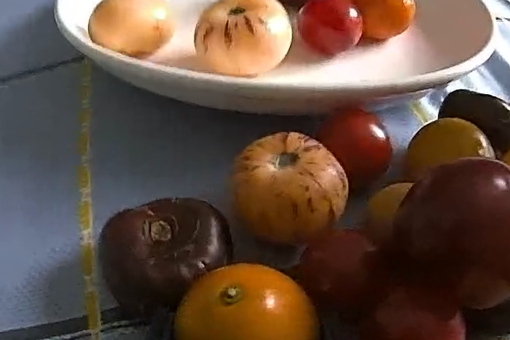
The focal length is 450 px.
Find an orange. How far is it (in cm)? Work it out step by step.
Pixel: (247, 324)
Edge pixels: (174, 335), (318, 335)
Size in the image = 318 − 174 = 144 px
Physical size ≈ 3.6 cm
Distance from the camera = focal length × physical size ÷ size in the image = 450 × 3.6 ÷ 144 = 11.2 cm
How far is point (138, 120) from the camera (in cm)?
20.0
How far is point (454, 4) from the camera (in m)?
0.25
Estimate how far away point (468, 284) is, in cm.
10.1
